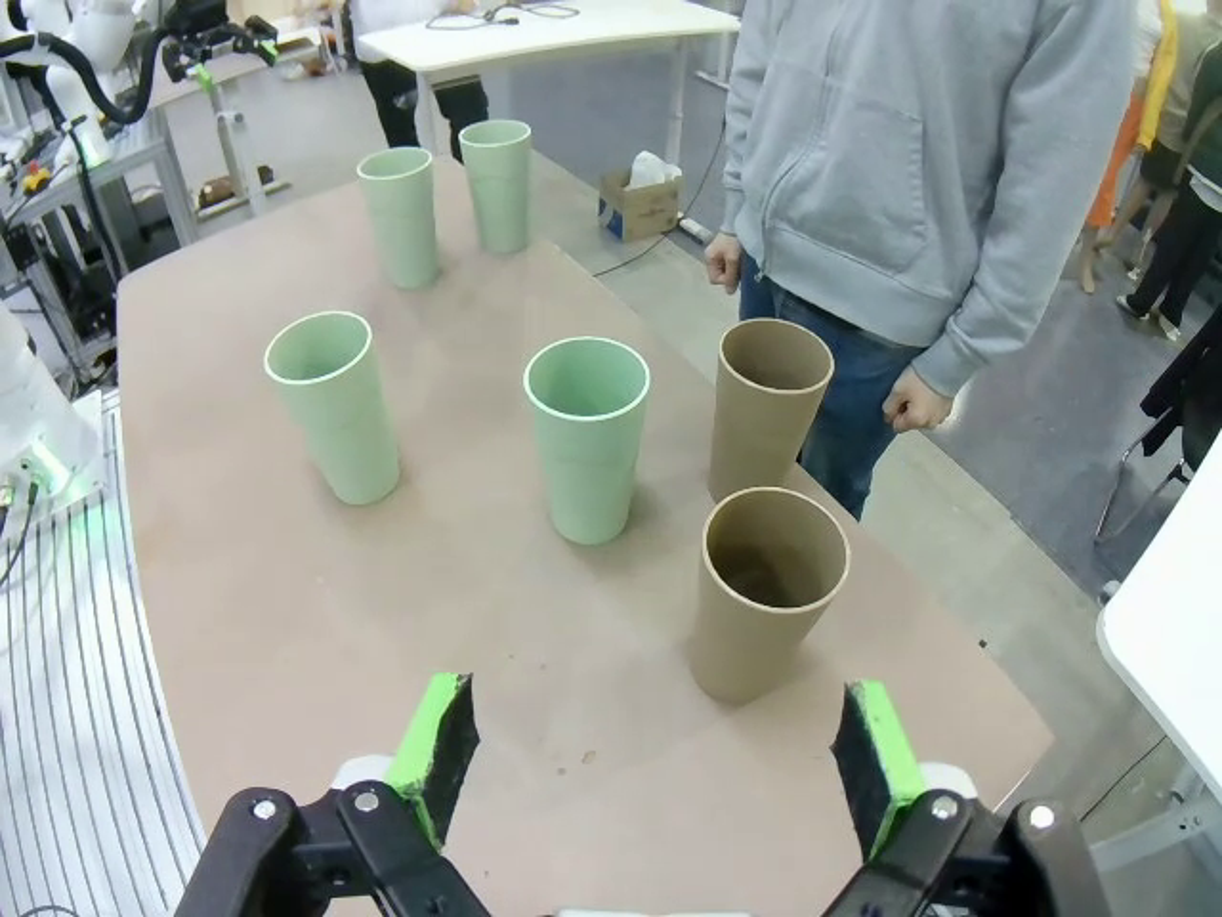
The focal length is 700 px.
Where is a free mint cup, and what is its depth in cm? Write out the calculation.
Pixel: (587, 383)
Endpoints: (586, 339), (586, 543)
Apparent size = 543 - 339 = 204 px
Physical size ≈ 16.3 cm
Depth = focal length · physical size / apparent size = 700 · 16.3 / 204 = 55.9 cm
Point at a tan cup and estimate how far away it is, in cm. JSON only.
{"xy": [774, 564], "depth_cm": 45.7}
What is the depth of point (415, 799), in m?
0.093
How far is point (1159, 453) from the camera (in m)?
1.555
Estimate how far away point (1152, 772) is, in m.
1.071
